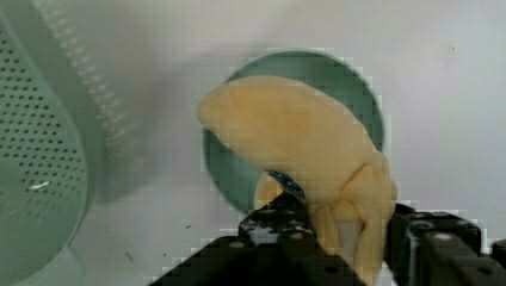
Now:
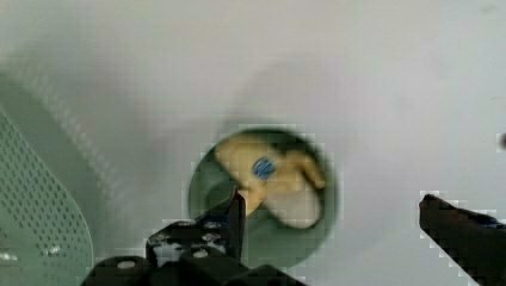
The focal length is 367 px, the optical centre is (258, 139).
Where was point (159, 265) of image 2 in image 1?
on the gripper
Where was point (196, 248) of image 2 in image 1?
on the gripper
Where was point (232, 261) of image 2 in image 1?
on the gripper
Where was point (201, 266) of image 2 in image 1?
on the gripper
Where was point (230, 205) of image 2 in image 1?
on the gripper
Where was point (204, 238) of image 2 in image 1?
on the gripper
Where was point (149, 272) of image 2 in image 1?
on the gripper
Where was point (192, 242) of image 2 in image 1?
on the gripper
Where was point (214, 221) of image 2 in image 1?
on the gripper
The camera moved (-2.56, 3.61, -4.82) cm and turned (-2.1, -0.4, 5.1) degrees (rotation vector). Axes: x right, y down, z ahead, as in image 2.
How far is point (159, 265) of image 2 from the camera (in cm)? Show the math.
In image 1: it moves with the camera, so can't triangulate
Depth by eye ~ 10.4 cm
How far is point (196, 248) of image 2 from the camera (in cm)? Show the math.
In image 1: it moves with the camera, so can't triangulate
Depth by eye ~ 10.5 cm
